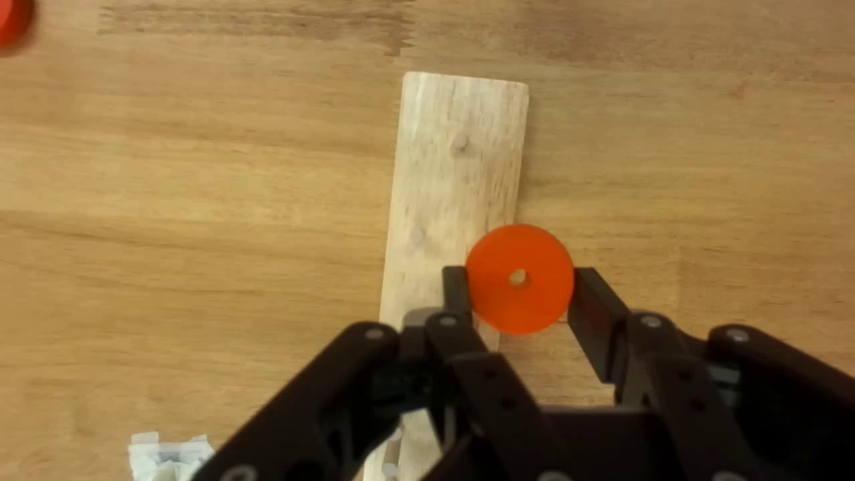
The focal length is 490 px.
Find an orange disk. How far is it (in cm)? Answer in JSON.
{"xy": [518, 261], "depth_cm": 16.3}
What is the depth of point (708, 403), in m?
0.089
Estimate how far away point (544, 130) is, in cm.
21.9
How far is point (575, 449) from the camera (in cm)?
8.5
